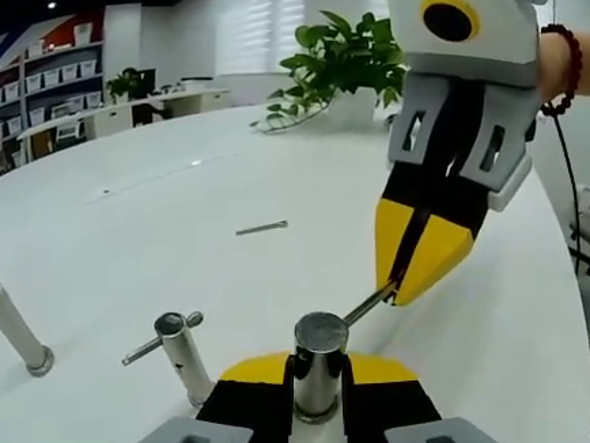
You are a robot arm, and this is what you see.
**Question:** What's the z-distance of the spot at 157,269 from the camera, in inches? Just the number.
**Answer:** 8.7

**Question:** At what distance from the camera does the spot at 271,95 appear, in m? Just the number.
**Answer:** 0.800

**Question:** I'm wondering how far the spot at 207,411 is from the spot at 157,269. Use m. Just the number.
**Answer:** 0.182

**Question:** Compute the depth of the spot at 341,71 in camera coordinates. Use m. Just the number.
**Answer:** 0.670

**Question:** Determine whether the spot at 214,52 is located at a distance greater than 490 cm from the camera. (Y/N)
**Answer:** N.

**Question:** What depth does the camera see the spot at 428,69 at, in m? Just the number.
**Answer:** 0.131

